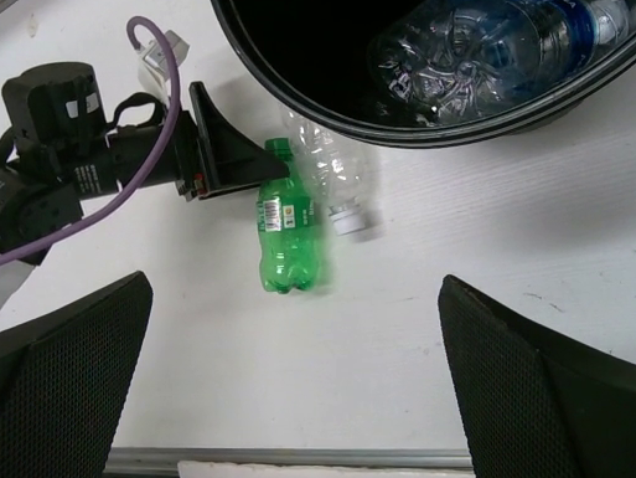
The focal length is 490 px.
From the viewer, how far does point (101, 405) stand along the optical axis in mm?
117

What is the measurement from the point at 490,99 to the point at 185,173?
0.960 ft

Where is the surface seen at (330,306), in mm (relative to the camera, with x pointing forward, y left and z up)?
(539, -14, -74)

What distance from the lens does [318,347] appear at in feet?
1.811

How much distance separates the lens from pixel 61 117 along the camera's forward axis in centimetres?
38.4

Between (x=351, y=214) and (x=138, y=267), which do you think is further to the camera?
(x=138, y=267)

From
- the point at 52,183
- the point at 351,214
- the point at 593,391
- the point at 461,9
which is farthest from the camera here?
the point at 351,214

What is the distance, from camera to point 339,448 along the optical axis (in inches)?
21.81

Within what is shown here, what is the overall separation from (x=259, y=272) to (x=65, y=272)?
0.391 m

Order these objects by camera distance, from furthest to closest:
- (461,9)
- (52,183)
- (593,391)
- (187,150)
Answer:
(187,150), (52,183), (461,9), (593,391)

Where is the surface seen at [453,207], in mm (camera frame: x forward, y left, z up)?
(467, -130, 30)

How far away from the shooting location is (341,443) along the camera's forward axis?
21.71 inches

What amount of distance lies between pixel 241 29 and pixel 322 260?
32.4 centimetres

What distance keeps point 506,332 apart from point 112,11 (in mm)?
708

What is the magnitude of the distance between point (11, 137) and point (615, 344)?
541 mm

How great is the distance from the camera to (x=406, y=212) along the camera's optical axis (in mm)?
489

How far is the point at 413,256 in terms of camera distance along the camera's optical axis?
0.490 meters

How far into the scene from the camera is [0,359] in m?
0.081

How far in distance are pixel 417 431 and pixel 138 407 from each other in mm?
413

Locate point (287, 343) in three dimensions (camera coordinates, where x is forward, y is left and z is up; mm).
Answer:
(570, 36, -121)

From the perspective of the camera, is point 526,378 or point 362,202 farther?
point 362,202

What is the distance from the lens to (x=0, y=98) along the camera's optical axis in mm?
772

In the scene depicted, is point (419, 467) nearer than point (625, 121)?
No
